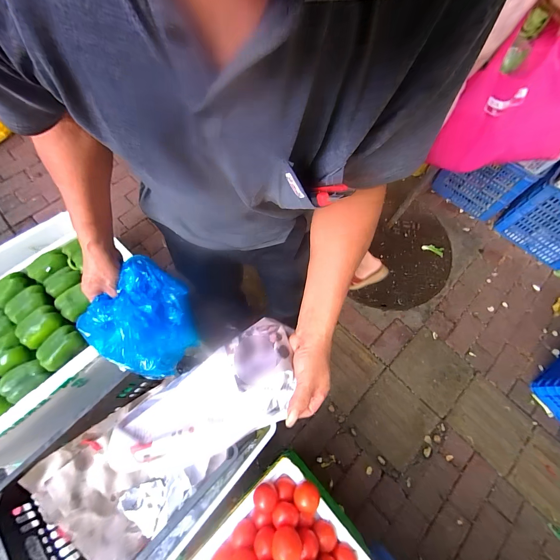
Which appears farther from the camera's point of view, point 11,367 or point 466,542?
point 466,542

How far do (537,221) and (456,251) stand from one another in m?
0.394

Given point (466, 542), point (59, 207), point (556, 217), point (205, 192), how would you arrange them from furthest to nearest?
point (59, 207) > point (556, 217) > point (466, 542) > point (205, 192)

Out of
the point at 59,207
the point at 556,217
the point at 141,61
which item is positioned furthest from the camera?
the point at 59,207

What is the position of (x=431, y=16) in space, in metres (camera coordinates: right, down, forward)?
(0.097, -0.169, 0.172)

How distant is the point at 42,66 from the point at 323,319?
0.383 metres

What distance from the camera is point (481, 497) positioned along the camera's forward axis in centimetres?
104.1

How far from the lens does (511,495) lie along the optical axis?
3.437ft

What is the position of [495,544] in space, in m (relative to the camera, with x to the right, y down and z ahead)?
(0.809, 0.990, 1.003)

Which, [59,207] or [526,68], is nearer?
[526,68]

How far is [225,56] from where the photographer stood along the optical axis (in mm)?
169

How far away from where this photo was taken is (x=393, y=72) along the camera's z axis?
0.645ft

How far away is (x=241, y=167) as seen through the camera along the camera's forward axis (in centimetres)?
26.2

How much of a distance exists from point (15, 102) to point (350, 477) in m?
1.352

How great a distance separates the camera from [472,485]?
1056 millimetres

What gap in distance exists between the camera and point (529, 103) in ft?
2.286

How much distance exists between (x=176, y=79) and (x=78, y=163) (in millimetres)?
335

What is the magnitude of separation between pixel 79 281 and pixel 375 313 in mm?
1195

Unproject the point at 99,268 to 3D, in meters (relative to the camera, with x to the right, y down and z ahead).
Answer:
(-0.322, -0.020, 0.478)

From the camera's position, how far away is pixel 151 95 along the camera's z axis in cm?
19.2

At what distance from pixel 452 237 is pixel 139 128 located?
1.737m

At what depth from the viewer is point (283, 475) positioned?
2.372 feet
